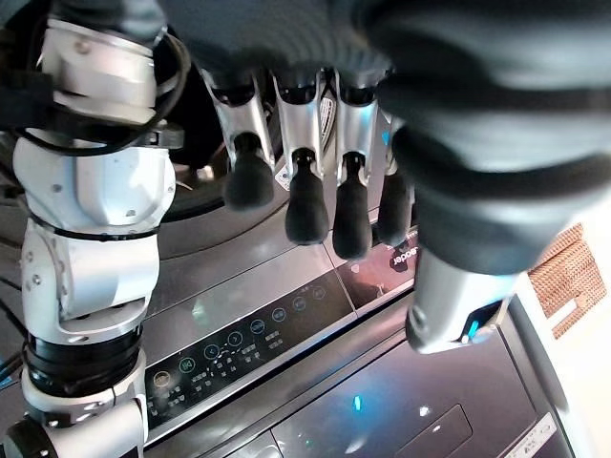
Can you tell how far point column 34, row 367 is from the camera?
Answer: Its depth is about 23.1 centimetres.
depth check: point column 51, row 352 vs point column 219, row 321, which is farther
Answer: Point column 219, row 321 is more distant.
Which one is more distant from the lens: point column 306, row 32 or point column 178, row 293?
Answer: That's point column 178, row 293.
Give me the range from the camera to point column 529, row 238.
Answer: About 6.2 centimetres from the camera.
How much distance separates the camera from point column 250, row 283?
Answer: Approximately 42.0 centimetres.
Measure the straight-line distance from point column 306, row 32 to point column 51, row 352.
Answer: Approximately 28.8 centimetres.
